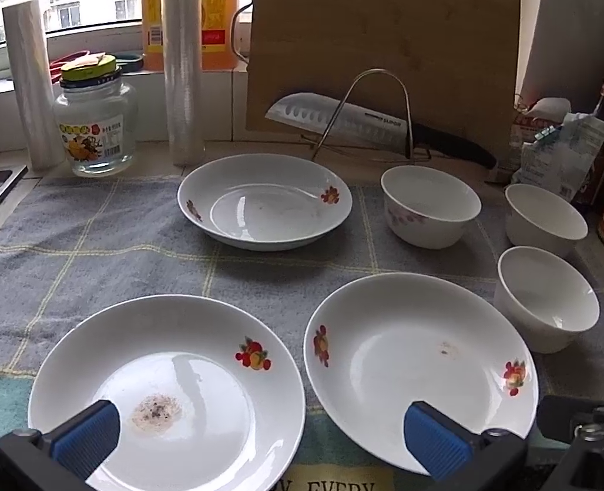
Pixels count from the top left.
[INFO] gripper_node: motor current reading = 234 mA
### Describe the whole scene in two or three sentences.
Three white plates with small floral designs and three white bowls sit on a cloth with a grid of yellow lines. Behind them are a knife, a brown board, and a glass jar with a greenish-yellow lid. The dark jaws of a gripper with blue pads reach in at the bottom, and the two nearest plates have marks on them.

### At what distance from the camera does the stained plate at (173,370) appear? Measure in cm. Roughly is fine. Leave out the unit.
30

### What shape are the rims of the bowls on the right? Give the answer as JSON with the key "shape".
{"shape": "round"}

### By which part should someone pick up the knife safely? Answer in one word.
Handle

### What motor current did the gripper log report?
The log reported a motor current of 234 mA.

